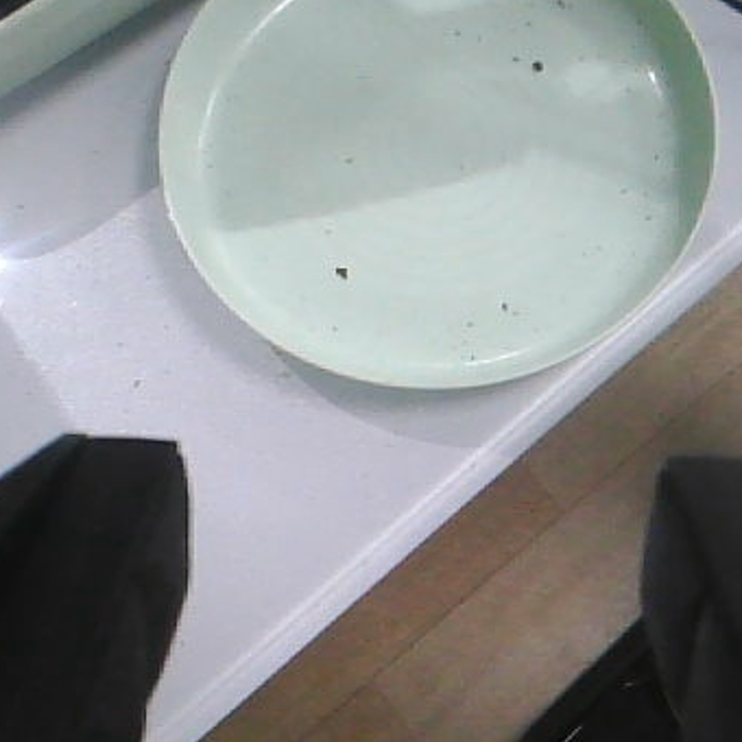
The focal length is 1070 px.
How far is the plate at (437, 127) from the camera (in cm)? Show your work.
Physical size ≈ 18.4 cm
Edge pixels: (160, 140), (714, 140)
Apparent size = 714 − 160 = 554 px
Distance from the camera = focal length × physical size ÷ apparent size = 1070 × 18.4 ÷ 554 = 35.5 cm
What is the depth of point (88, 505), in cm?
10.0
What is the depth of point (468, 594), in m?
1.070
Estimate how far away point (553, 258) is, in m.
0.354
